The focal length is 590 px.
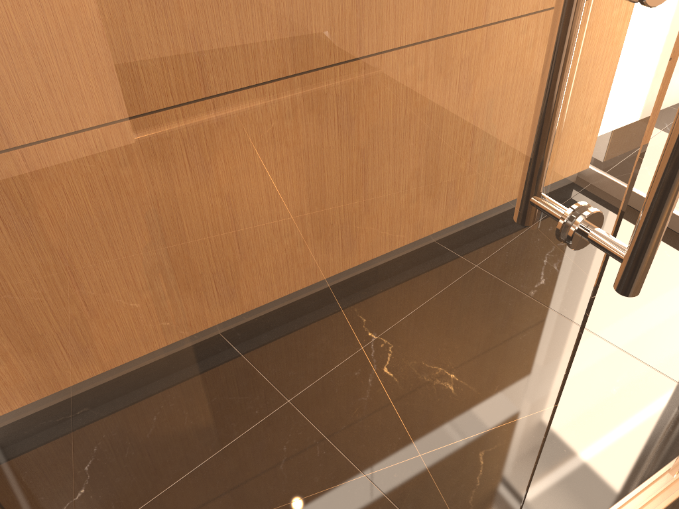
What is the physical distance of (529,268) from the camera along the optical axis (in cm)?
59

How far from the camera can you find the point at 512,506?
3.31 feet

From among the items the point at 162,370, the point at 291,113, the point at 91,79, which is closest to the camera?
the point at 91,79

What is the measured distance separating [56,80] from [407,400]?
0.46 m

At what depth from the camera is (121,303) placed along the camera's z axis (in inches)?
13.9

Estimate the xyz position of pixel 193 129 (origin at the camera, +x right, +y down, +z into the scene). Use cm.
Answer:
(-8, -7, 32)

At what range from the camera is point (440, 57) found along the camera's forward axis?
38 centimetres

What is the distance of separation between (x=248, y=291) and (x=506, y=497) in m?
0.75

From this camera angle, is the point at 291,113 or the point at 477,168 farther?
the point at 477,168

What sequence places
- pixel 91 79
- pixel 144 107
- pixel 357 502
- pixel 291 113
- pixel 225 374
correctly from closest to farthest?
pixel 91 79 < pixel 144 107 < pixel 291 113 < pixel 225 374 < pixel 357 502

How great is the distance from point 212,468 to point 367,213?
25cm

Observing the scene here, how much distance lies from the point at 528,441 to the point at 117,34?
0.81 m

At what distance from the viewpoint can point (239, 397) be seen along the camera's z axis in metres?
0.46

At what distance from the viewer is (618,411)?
189 centimetres

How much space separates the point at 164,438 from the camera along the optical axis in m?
0.44

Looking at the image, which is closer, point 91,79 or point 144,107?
point 91,79

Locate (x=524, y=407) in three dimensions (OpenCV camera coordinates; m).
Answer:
(0.25, 0.21, 0.79)

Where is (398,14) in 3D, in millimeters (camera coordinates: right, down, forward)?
(35, -141, 346)

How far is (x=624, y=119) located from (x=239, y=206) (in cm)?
38

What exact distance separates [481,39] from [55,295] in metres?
0.31

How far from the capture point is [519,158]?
1.59 ft

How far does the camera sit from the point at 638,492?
167 cm

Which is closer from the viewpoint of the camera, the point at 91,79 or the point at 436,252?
the point at 91,79
